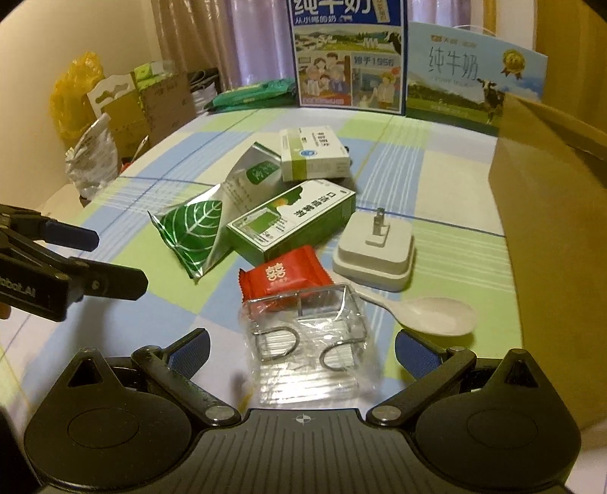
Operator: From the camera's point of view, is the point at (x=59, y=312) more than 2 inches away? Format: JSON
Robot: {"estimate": true}
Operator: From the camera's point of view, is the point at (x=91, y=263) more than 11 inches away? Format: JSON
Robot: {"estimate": false}
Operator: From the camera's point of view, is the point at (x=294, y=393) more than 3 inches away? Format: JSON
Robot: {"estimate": true}
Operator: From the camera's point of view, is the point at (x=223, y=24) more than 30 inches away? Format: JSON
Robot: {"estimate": true}
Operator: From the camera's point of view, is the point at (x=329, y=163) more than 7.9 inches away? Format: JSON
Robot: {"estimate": true}
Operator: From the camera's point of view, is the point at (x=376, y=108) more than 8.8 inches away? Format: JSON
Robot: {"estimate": true}
